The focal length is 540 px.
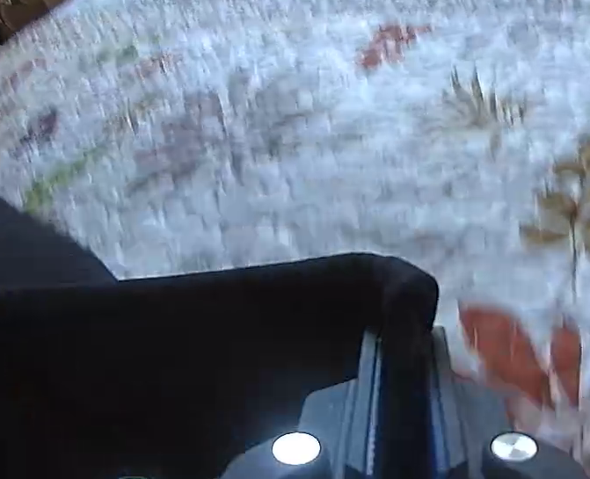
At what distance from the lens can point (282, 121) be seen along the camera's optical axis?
37.6 cm

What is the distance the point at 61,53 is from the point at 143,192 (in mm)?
483

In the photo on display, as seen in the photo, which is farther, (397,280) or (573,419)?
(573,419)

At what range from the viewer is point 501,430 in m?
0.080

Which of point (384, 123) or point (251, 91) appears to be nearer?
point (384, 123)

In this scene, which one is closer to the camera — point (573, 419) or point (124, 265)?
point (573, 419)

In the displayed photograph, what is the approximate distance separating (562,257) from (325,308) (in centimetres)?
12.5

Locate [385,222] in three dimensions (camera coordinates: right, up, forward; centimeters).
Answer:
(4.6, 0.8, 27.3)

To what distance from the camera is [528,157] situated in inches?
10.59

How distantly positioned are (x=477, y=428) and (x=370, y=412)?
1.8 cm

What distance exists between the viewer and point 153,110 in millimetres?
466

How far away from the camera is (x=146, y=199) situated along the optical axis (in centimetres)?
36.5

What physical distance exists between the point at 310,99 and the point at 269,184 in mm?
92

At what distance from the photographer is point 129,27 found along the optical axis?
0.699m

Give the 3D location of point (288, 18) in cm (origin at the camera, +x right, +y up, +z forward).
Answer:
(-1.3, 23.0, 53.8)

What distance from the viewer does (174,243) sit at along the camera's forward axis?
322 mm

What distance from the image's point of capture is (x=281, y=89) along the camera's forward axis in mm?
414

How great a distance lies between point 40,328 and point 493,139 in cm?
25.4

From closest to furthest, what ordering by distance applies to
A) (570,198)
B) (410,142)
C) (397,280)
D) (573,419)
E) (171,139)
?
(397,280) < (573,419) < (570,198) < (410,142) < (171,139)

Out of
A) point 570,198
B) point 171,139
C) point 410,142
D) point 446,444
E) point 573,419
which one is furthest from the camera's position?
point 171,139

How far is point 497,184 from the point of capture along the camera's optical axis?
10.42 inches

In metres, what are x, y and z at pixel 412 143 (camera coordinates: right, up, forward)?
(0.069, 0.057, 0.310)

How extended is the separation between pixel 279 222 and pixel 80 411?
0.150 m
